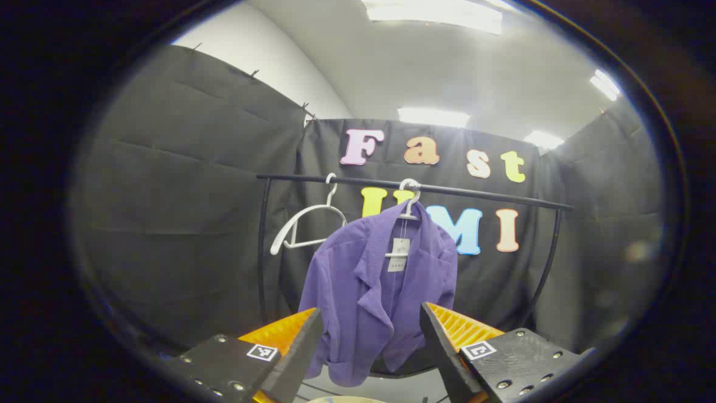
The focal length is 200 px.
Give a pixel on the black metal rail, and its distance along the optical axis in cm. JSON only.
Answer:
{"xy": [462, 192], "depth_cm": 42.6}

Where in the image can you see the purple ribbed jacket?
(381, 292)

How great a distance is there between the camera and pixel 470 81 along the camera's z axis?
67.91 inches

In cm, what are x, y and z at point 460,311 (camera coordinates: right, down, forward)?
(61.2, 74.6, 87.0)

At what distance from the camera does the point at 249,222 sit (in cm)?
99.0

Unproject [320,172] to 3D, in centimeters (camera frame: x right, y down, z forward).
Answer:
(-26.5, -23.4, 133.3)

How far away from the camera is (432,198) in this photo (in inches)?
44.73

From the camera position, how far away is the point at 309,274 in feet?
1.180

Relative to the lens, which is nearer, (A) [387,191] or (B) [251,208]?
(B) [251,208]

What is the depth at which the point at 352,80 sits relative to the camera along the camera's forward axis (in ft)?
7.286

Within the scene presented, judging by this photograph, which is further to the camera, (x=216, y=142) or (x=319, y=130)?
(x=319, y=130)

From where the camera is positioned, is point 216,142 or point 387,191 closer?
point 216,142

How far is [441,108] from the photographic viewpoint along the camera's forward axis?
2.577 meters

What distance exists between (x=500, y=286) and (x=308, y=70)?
2929mm

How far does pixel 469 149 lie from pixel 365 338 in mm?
1389

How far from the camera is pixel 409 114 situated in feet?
9.778

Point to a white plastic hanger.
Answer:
(410, 203)

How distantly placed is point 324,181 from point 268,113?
101.4 cm

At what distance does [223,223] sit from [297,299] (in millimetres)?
680

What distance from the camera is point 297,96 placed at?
63.58 inches
